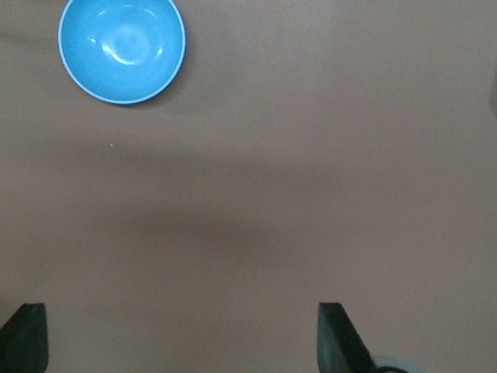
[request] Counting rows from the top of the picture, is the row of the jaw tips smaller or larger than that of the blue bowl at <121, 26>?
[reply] larger
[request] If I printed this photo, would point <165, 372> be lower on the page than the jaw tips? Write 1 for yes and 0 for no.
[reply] 1
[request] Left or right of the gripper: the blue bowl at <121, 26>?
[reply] left
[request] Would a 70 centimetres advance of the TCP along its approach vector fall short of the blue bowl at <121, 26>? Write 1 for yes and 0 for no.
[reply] 0
